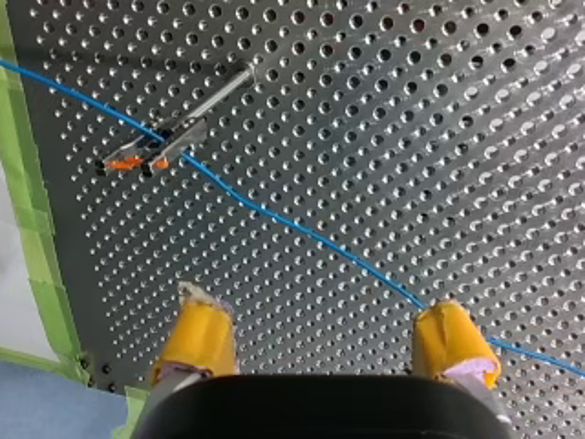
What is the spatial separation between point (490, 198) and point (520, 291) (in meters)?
0.087

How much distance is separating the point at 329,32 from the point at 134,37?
0.150 meters

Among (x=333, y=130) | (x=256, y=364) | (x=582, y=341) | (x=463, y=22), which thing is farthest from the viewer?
(x=256, y=364)

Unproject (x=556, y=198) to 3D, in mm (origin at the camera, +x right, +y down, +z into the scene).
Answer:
(187, -15, 384)

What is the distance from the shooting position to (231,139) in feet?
1.442

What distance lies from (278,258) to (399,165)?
0.142 metres

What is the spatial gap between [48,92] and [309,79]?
22.6 cm

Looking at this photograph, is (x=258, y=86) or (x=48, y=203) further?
(x=48, y=203)

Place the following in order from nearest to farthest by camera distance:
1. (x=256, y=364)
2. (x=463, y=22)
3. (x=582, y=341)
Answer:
1. (x=463, y=22)
2. (x=582, y=341)
3. (x=256, y=364)

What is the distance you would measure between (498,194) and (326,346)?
0.222m

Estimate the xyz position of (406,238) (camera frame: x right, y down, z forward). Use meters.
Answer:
(0.091, 0.015, 0.436)

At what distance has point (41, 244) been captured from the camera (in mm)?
566

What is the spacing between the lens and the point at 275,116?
418 mm

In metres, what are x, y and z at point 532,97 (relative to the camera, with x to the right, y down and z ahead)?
(0.157, -0.079, 0.356)

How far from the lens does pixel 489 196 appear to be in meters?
0.398

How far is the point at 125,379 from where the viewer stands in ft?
2.107

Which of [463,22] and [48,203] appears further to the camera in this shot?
[48,203]

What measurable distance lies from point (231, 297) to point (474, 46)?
0.309 meters

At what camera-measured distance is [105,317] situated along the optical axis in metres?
0.596

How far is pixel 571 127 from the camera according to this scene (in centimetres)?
35.8

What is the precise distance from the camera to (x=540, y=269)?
1.370 feet

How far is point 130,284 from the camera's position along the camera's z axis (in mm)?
558

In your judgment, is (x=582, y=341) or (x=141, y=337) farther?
(x=141, y=337)
